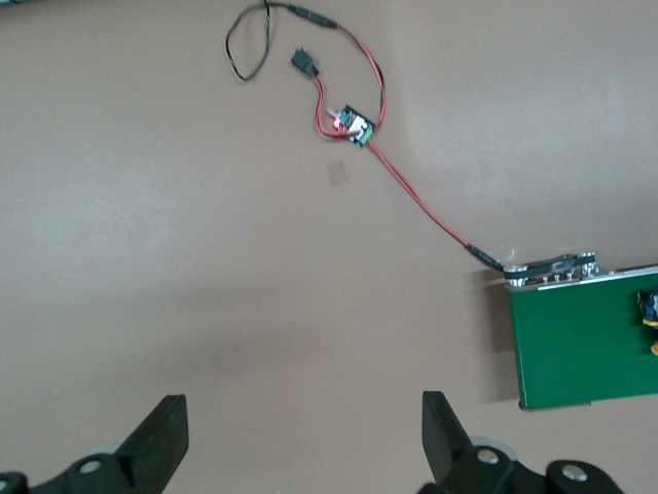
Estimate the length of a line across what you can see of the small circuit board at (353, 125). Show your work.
Actual size ≈ 6.0 cm
Edge pixels: (333, 110), (369, 137)
Size in the image = √((369 - 333)² + (137 - 110)²) = 45 px
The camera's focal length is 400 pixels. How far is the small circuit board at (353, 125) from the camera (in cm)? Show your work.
Depth = focal length · actual size / size in the image = 400 · 6.0 / 45 = 53.3 cm
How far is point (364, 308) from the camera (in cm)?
55.2
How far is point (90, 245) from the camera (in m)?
0.557
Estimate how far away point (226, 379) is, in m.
0.570
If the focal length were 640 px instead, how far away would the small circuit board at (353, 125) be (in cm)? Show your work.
Depth = focal length · actual size / size in the image = 640 · 6.0 / 45 = 85.3 cm
